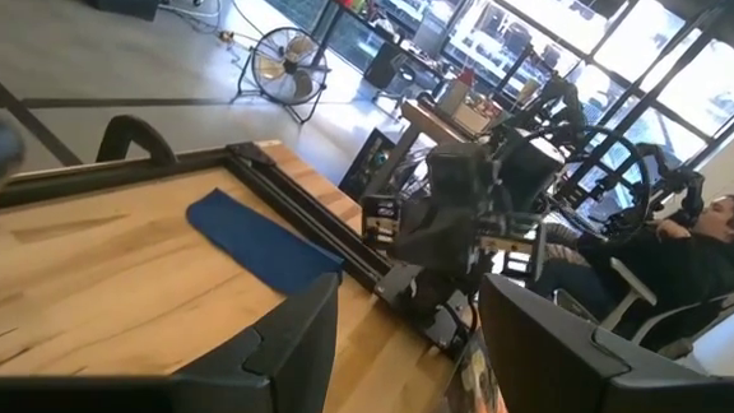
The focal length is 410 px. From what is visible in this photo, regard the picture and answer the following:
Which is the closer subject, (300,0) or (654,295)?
(654,295)

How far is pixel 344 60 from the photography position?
429.1 cm

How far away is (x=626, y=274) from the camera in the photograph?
1.818 m

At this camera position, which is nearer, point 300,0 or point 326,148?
point 326,148

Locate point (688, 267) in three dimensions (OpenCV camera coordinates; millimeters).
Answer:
(1388, 261, 1720)

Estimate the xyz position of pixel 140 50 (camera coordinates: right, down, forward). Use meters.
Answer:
(-1.517, -1.048, 2.808)

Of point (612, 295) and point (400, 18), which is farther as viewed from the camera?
point (400, 18)

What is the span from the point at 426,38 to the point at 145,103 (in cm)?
270.8

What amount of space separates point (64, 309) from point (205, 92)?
272.8 centimetres

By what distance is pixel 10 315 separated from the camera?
32.3 cm

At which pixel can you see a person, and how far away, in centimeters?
[695, 253], 172.8 centimeters

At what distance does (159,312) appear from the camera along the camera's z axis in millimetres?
391

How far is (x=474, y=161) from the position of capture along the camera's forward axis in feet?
1.236

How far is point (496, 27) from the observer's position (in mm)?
3809

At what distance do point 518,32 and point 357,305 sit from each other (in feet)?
12.784

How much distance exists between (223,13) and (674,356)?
14.555 feet

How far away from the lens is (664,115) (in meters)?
3.593

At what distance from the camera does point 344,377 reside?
443 millimetres
